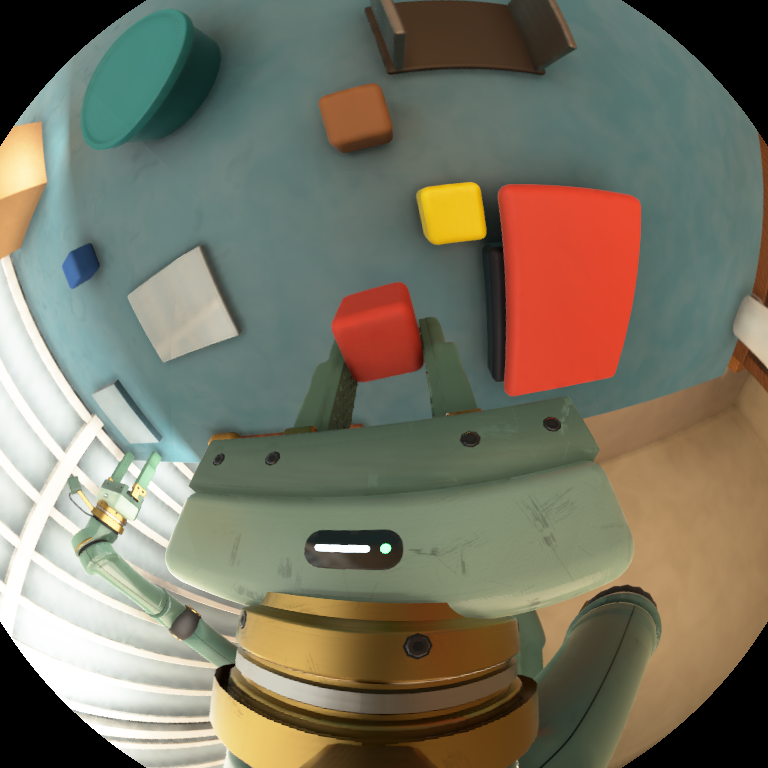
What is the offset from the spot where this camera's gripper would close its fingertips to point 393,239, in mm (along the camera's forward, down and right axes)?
(16, -73, 4)

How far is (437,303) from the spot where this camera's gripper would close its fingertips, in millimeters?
68

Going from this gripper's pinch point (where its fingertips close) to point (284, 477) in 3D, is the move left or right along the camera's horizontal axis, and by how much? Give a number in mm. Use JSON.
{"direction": "left", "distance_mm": 27}

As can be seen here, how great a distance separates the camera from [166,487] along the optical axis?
0.494 meters

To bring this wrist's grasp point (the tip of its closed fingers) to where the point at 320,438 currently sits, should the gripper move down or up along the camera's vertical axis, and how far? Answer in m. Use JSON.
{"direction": "down", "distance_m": 0.039}

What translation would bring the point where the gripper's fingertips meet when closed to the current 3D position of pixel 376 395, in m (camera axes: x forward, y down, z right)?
(0.102, 0.035, -0.010)

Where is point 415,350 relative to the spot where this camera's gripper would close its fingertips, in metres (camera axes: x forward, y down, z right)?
(-0.036, 0.010, 0.011)

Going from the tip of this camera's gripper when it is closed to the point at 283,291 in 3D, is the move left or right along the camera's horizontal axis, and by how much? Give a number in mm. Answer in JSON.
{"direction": "left", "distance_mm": 80}

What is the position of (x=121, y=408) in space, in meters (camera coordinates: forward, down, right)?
(0.277, 0.037, -0.401)

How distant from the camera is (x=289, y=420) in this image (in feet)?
0.920

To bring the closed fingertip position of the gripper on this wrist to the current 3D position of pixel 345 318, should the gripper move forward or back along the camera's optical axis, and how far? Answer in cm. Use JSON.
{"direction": "back", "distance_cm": 4.3}

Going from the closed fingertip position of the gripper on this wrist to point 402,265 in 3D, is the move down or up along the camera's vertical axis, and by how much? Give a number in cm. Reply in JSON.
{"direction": "up", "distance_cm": 5.8}

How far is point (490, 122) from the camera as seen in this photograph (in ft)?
0.352

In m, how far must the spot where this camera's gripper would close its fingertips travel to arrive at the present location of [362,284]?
0.063

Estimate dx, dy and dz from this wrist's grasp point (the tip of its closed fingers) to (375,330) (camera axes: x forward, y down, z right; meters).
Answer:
(-0.042, 0.003, -0.006)

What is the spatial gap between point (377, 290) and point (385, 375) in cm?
4.0

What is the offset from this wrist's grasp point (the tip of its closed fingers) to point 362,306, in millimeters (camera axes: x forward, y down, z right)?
(-40, -8, -12)

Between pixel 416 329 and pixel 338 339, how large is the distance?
0.033 m

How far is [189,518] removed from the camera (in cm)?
5.3
